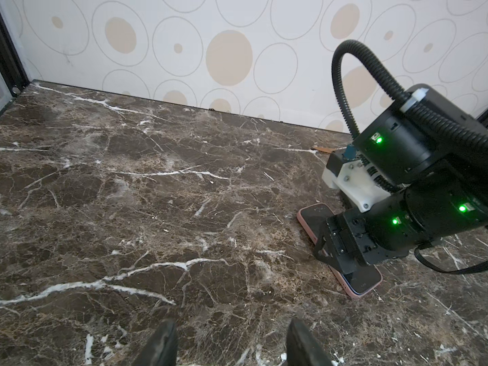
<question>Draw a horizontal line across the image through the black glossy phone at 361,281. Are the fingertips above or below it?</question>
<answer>Below</answer>
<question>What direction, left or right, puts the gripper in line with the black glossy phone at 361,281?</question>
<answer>Right</answer>
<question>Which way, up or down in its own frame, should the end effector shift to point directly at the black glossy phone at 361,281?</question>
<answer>Down</answer>
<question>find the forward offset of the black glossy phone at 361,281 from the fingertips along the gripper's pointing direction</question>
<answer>186 mm</answer>
